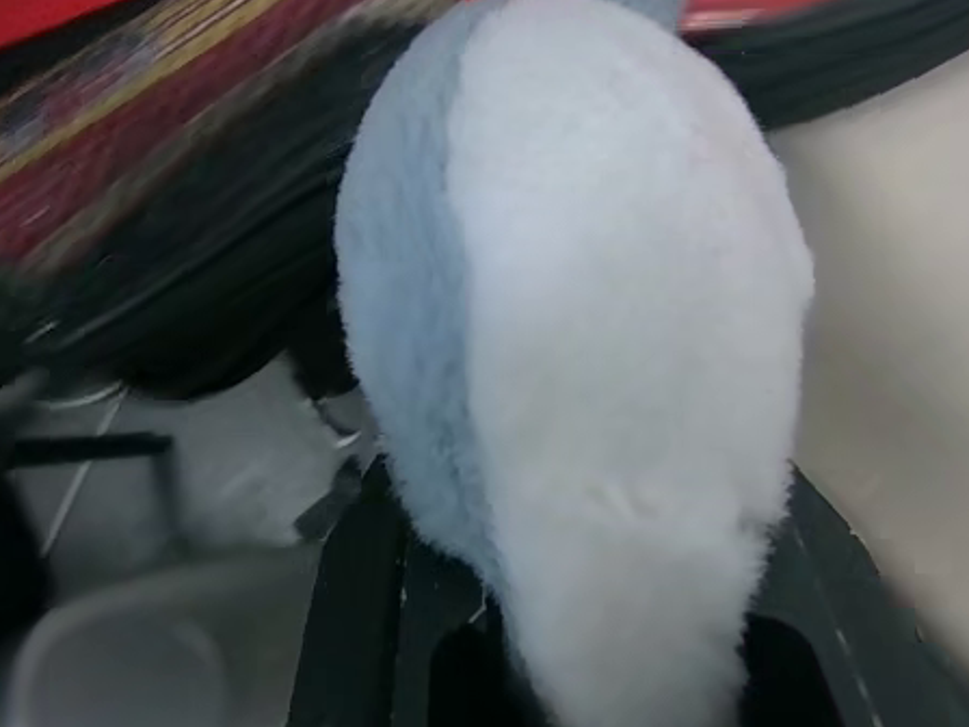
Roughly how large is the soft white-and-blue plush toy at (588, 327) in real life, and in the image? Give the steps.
Physical size ≈ 5.9 cm
Edge pixels: (469, 1), (730, 715)
Size in the image = √((730 - 469)² + (715 - 1)²) = 760 px
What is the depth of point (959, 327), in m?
0.137
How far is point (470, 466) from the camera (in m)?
0.060
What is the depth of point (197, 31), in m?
0.147
